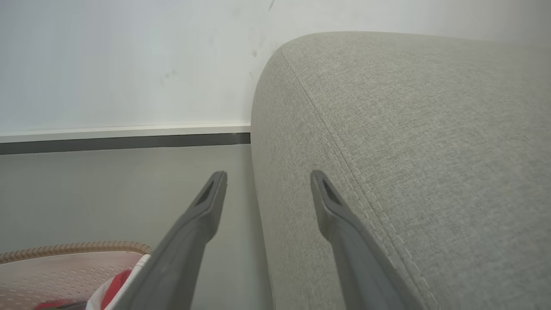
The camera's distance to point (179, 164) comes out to 540 mm.
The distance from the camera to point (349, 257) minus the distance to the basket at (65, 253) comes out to -175 mm.
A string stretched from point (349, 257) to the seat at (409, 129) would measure 111 mm.
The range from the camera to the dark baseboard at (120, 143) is 540 mm.
